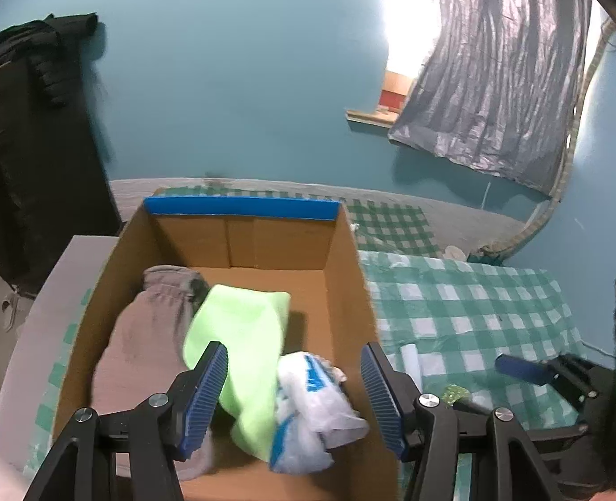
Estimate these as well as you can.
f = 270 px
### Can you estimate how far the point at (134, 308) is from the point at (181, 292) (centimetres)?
~4.9 cm

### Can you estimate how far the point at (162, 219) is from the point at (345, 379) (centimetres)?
~26.3 cm

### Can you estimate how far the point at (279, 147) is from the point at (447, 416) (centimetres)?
~100.3 cm

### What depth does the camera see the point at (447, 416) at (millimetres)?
That's 61 mm.

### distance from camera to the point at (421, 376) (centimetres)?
27.4 cm, roughly.

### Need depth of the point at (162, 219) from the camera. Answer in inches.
Roughly 11.2 in from the viewpoint.

